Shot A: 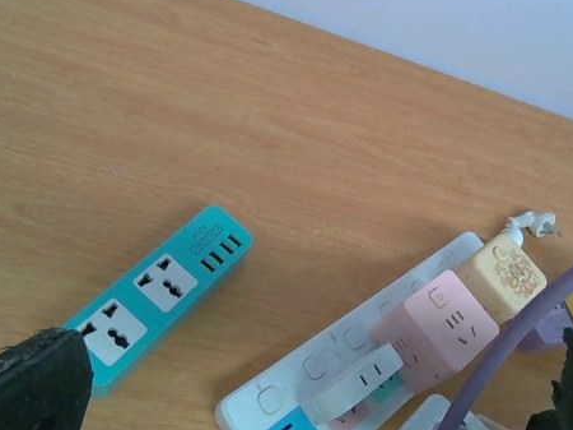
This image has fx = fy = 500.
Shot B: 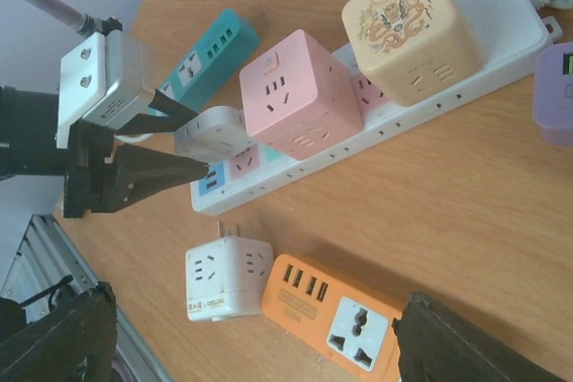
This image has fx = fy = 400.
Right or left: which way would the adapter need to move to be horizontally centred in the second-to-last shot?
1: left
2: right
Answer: 2
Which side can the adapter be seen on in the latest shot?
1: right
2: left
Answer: 1
